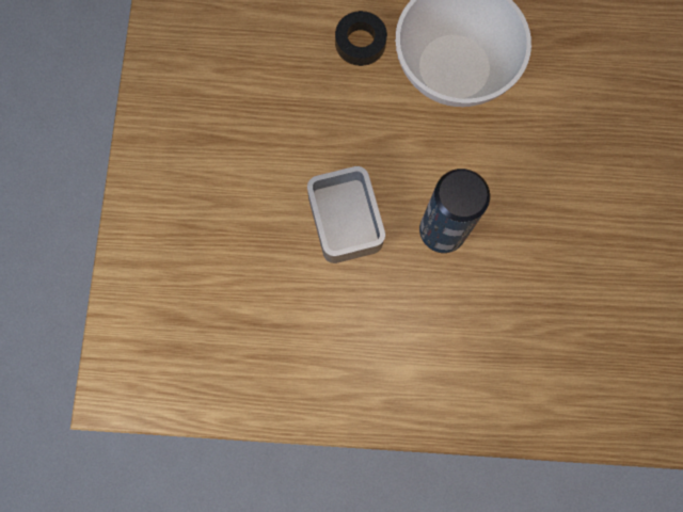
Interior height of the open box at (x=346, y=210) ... 3 centimeters
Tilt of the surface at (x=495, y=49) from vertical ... 33°
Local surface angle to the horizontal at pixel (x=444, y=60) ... 0°
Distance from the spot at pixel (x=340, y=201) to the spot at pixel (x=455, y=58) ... 22 centimeters
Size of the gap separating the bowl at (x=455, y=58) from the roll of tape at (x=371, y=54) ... 2 centimeters
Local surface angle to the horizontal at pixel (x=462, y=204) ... 0°
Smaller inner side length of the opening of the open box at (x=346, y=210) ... 6 centimeters
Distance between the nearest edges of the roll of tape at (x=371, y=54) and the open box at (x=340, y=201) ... 14 centimeters
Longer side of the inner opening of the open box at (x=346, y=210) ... 8 centimeters
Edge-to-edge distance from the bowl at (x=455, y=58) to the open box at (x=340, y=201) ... 10 centimeters
